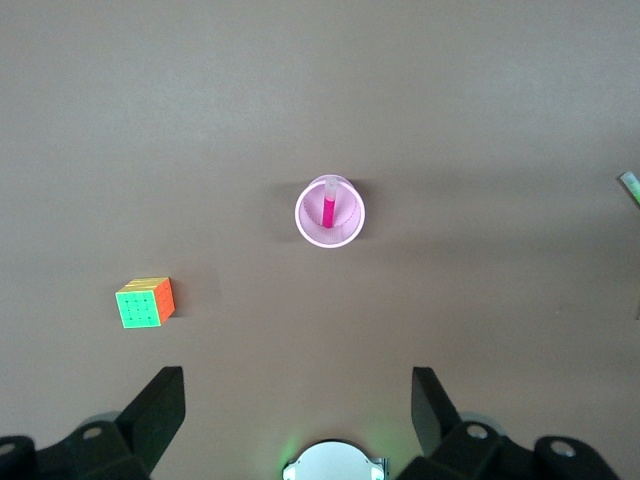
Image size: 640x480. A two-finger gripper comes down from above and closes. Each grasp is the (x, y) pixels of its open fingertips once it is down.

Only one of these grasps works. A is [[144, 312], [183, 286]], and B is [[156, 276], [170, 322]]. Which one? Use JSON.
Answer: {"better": "B", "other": "finger_hits_object"}

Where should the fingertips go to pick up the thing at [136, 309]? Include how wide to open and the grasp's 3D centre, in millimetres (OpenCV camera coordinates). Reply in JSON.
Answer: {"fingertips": [[126, 281], [170, 318]], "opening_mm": 90, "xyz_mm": [-278, 90, 617]}

